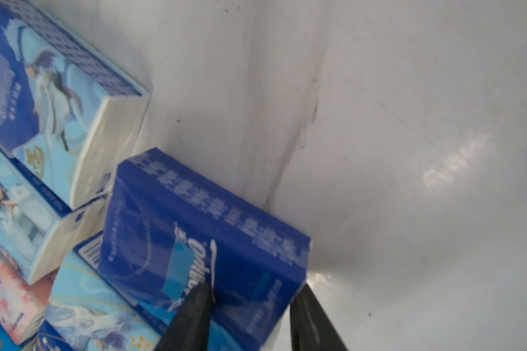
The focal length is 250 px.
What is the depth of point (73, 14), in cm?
11.2
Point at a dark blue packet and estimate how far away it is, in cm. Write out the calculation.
Position in the image: (203, 239)
Edge pixels: (108, 211), (283, 313)
Apparent size = √((283 − 108)² + (313 − 211)²) = 203 px
True size ≈ 6.9 cm
Depth = focal length × true size / apparent size = 250 × 6.9 / 203 = 8.5 cm
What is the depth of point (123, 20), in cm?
10.4
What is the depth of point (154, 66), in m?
0.105
